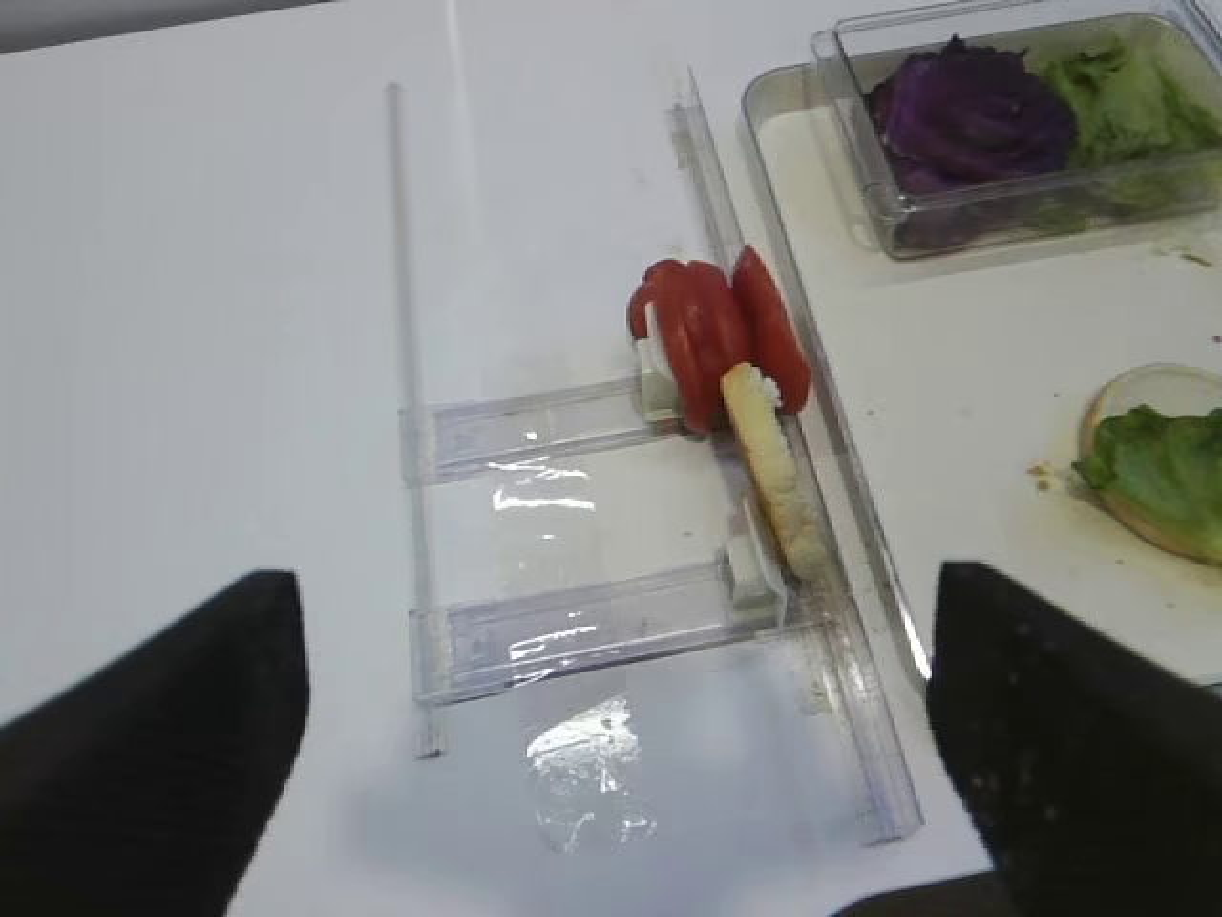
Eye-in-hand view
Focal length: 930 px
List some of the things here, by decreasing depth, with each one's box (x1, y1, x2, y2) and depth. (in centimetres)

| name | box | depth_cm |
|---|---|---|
| clear plastic container | [811, 0, 1222, 260] | 51.2 |
| green lettuce | [1039, 38, 1222, 212] | 48.9 |
| purple cabbage | [867, 36, 1077, 195] | 46.7 |
| white plastic tray | [745, 65, 1222, 682] | 44.0 |
| clear plastic container | [388, 73, 922, 842] | 41.9 |
| round bread slice | [1079, 363, 1222, 564] | 41.3 |
| red tomato | [647, 262, 720, 434] | 39.3 |
| red tomato | [687, 262, 752, 390] | 39.3 |
| red tomato | [733, 246, 811, 413] | 39.0 |
| green lettuce | [1075, 405, 1222, 564] | 38.3 |
| bread slice | [722, 363, 827, 581] | 35.1 |

